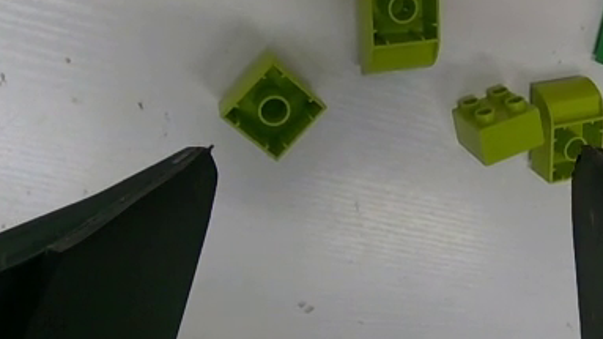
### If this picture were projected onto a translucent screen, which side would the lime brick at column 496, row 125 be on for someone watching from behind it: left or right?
Left.

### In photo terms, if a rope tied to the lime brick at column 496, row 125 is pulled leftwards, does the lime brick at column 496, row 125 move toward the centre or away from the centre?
Toward the centre.

